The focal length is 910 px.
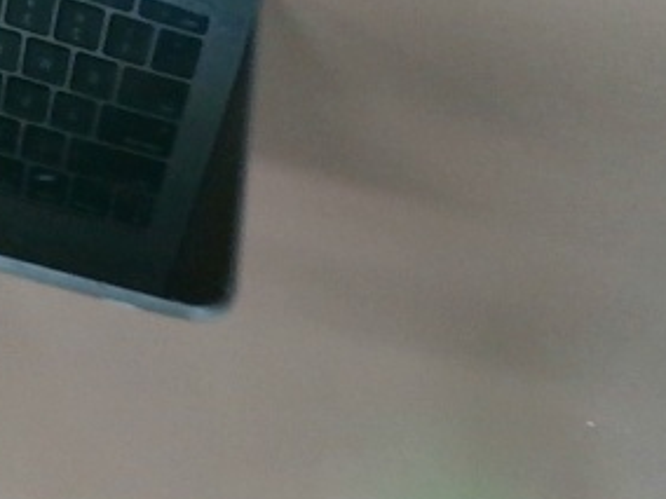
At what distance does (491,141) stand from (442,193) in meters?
0.030

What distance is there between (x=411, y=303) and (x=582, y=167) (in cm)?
9.6

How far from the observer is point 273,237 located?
41.2 centimetres

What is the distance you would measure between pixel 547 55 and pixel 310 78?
0.092 meters

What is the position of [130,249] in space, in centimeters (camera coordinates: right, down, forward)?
(-4.2, 0.0, 18.4)

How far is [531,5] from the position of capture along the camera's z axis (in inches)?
14.24

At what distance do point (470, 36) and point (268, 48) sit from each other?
0.255 ft

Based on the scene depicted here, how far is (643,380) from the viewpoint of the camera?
467 millimetres

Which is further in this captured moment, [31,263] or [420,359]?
[420,359]

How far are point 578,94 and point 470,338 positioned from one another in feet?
0.417

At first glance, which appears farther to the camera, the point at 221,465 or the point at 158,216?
the point at 221,465

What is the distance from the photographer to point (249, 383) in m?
0.458

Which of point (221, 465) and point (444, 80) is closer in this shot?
point (444, 80)

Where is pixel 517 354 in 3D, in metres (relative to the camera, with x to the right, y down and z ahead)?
(0.089, 0.053, 0.455)

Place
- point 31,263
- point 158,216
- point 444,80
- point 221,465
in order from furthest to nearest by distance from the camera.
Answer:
1. point 221,465
2. point 444,80
3. point 158,216
4. point 31,263

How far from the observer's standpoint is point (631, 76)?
37.9 cm

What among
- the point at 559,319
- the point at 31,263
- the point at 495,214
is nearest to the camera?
the point at 31,263

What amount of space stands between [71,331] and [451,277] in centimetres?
18.5

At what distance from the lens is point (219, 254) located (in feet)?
0.626

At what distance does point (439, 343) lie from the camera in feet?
1.473

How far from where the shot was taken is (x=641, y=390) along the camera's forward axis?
470mm

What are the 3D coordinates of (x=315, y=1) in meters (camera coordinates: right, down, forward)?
(-0.008, -0.093, 0.356)

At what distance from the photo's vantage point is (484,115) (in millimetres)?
385
